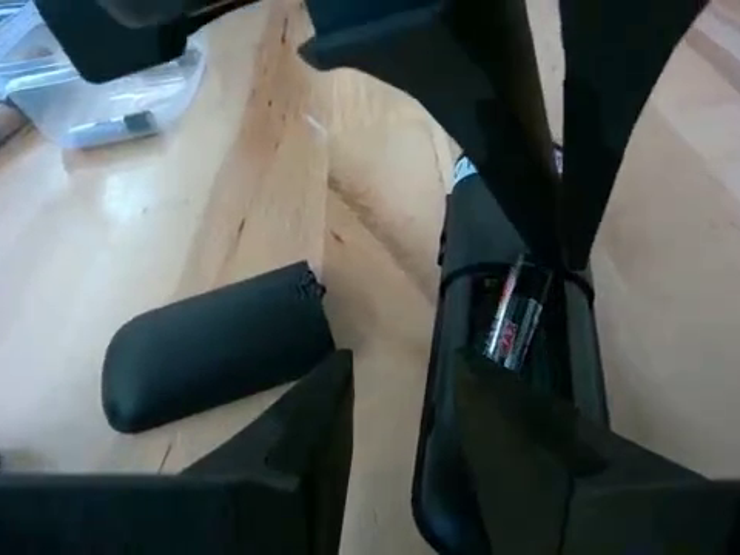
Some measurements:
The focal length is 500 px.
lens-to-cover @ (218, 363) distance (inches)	5.6
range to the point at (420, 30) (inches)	3.2
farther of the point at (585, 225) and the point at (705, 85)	point at (705, 85)
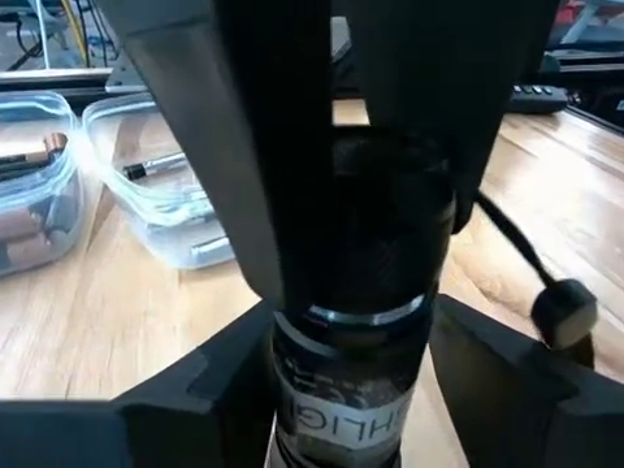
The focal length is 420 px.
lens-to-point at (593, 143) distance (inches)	13.6
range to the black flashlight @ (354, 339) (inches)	2.6
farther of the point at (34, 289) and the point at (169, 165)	point at (169, 165)
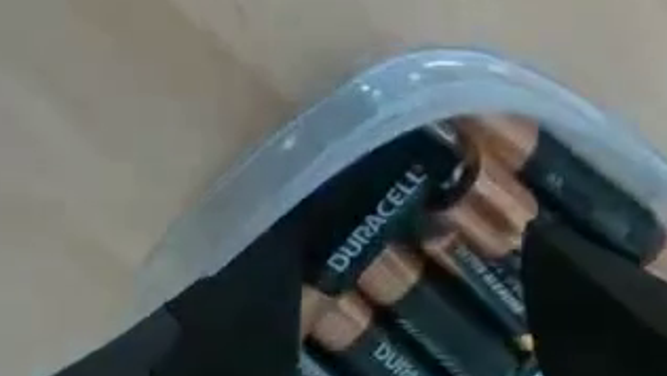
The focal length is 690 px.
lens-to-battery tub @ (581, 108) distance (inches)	5.3
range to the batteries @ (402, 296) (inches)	5.1
